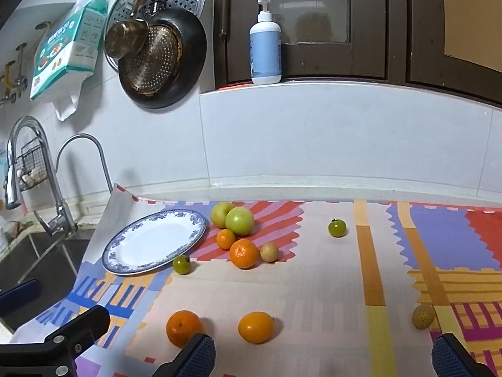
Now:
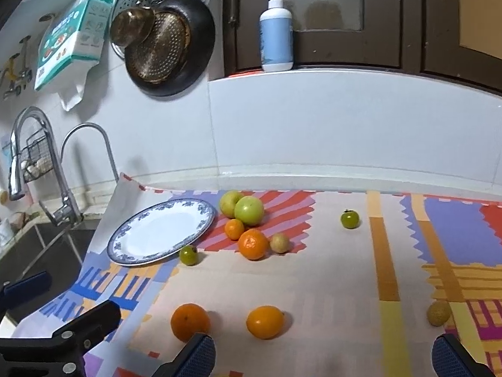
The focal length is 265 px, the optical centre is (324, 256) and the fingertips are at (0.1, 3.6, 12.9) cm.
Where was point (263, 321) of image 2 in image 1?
[254, 326]
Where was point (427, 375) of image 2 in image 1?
out of view
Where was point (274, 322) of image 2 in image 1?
[265, 327]
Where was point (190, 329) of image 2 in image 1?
[185, 335]
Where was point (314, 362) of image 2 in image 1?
[304, 365]
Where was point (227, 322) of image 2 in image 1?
[220, 328]
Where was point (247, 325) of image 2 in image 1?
[239, 331]
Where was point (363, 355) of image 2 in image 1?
[351, 358]
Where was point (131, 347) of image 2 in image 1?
[127, 353]
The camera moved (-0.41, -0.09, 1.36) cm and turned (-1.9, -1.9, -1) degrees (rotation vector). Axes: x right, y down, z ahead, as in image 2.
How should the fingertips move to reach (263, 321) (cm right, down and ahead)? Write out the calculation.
Same point in image 1: (254, 326)
Lens distortion: small
Without the rotation = (254, 326) rotated by (1.9, 1.9, 1) degrees = (263, 315)
Disparity in y = 315 - 321 = -6 px, too small to triangulate
Estimated depth: about 24.3 cm
Right of the camera: about -5.8 cm
Down from the camera: about 6.2 cm
Offset = (right, down, depth) - fingertips = (-5.8, 6.2, 24.3) - (0.1, 3.6, 12.9) = (-5.9, 2.6, 11.4) cm
Between the fingers? no
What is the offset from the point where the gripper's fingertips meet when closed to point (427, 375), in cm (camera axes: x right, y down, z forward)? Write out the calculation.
Same point in image 1: out of view, so can't triangulate
Estimated depth: about 21.8 cm
Right of the camera: about 9.8 cm
Down from the camera: about 11.2 cm
Offset = (right, down, depth) - fingertips = (9.8, 11.2, 21.8) - (0.1, 3.6, 12.9) = (9.7, 7.6, 8.9) cm
Between the fingers? no
